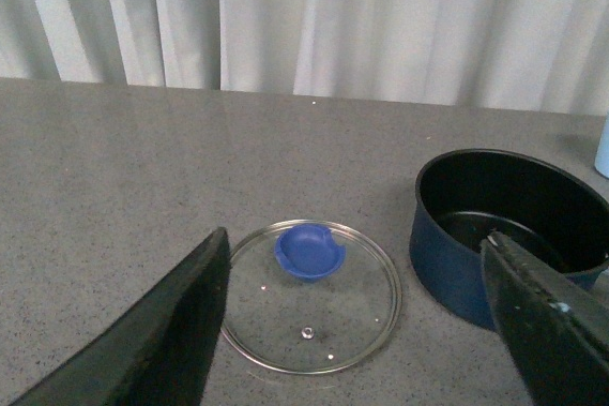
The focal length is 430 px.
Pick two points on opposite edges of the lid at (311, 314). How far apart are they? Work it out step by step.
Actual size ≈ 12.3 cm
Opposite edges: (304, 375), (324, 222)
Apparent size = √((324 - 304)² + (375 - 222)²) = 154 px
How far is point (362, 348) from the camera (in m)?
0.34
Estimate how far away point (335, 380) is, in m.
0.32
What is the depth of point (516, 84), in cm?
69.6
